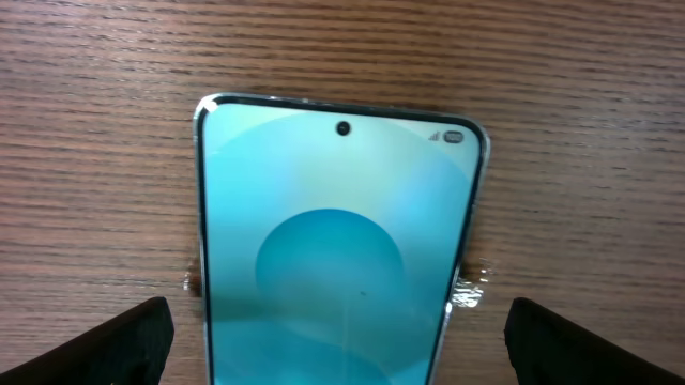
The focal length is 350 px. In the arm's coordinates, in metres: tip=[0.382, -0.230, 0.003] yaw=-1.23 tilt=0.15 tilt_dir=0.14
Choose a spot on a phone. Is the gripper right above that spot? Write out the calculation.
Phone: pixel (337, 214)
Going straight down, the gripper lands at: (339, 307)
Offset right in the picture: about 0.000 m
Offset up in the picture: about 0.029 m
Picture right, in the arm's axes = (cos(yaw), sin(yaw)) = (cos(-1.23), sin(-1.23)) = (0.334, -0.942)
Picture up, in the arm's axes = (-sin(yaw), cos(yaw)) = (0.942, 0.334)
Move = offset right * picture right + offset up * picture up = 0.000 * (0.334, -0.942) + 0.029 * (0.942, 0.334) = (0.027, 0.010) m
New position = tip + move = (0.382, -0.230) + (0.027, 0.010) = (0.409, -0.220) m
Length of the move = sqrt(0.027^2 + 0.010^2) = 0.029 m
Lined up (within 0.02 m)? 0.029 >= 0.02, so no
